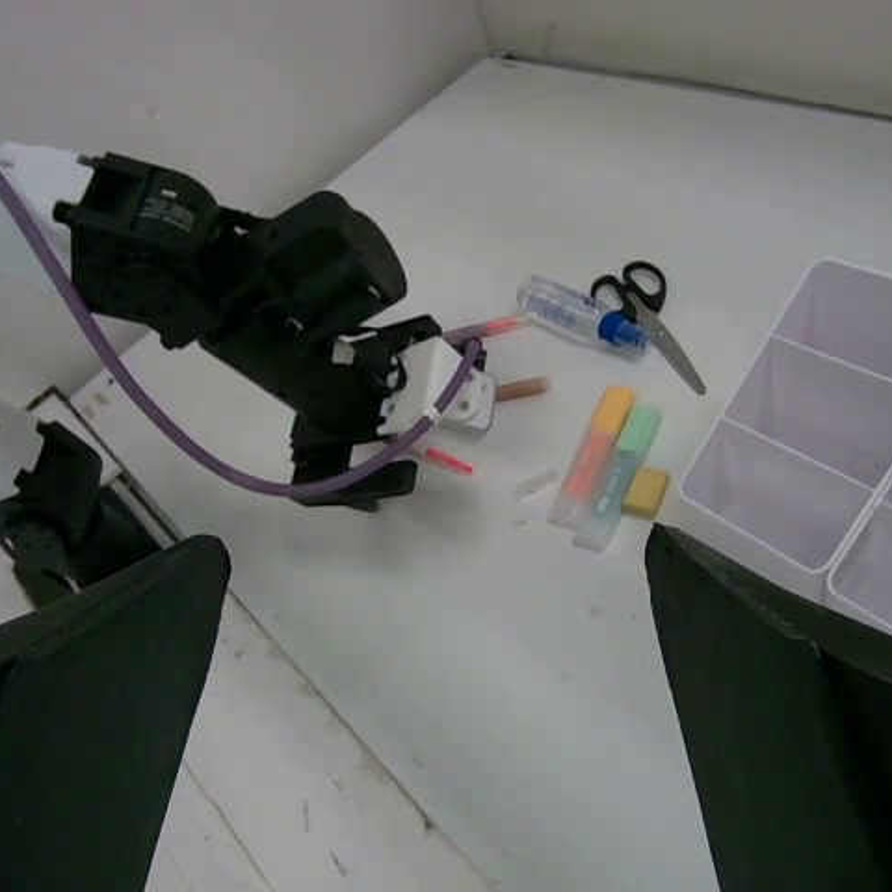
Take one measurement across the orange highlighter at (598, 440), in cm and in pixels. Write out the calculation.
Real span ≈ 11.8 cm
Edge pixels: (561, 526), (623, 386)
Span in pixels = √((623 − 561)² + (526 − 386)²) = 153 px
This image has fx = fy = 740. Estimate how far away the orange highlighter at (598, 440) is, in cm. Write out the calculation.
Depth = focal length × real span ÷ span in pixels = 740 × 11.8 ÷ 153 = 57.1 cm
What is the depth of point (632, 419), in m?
0.537
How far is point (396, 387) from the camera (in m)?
0.456
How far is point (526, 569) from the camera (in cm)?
51.1
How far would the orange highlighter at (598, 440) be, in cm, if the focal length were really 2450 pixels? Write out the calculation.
Depth = focal length × real span ÷ span in pixels = 2450 × 11.8 ÷ 153 = 189.0 cm
